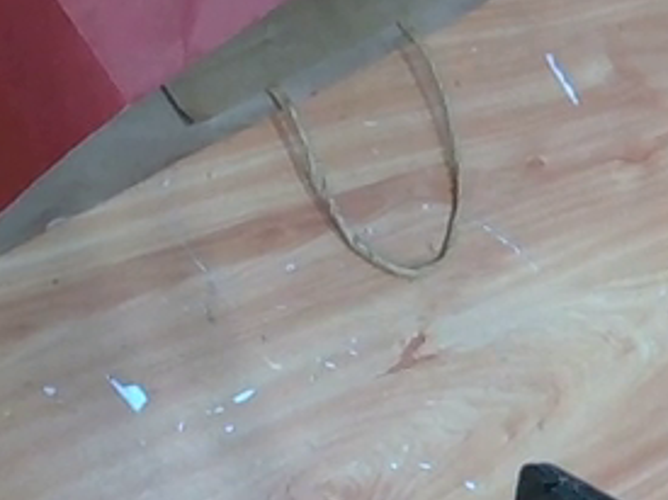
Roughly how far is pixel 581,370 from pixel 610,336 in the actual scene? Give it in inches. Tell me briefly.
Answer: ~0.9 in
depth of pixel 640,137
Give it in inches. Tell me briefly.
Answer: Looks like 18.5 in.
How far into the scene is pixel 431,166, counting from the camera? Give it in inches. Tell me briefly.
Answer: It's roughly 16.1 in from the lens.
Pixel 528,122 to pixel 640,137, how far? Give it in inches. Tell me briefly.
Answer: My estimate is 2.6 in.
What's the camera depth reading for pixel 550,217? Give it in inches. Tell me briefly.
Answer: 17.0 in from the camera.
how far pixel 550,217 from pixel 431,166
Give it in inches. Tell me briefly.
Answer: Somewhere around 2.4 in.
Depth estimate for pixel 610,336, please. Give it in inches. Tell me briefly.
Answer: It's about 16.9 in away.
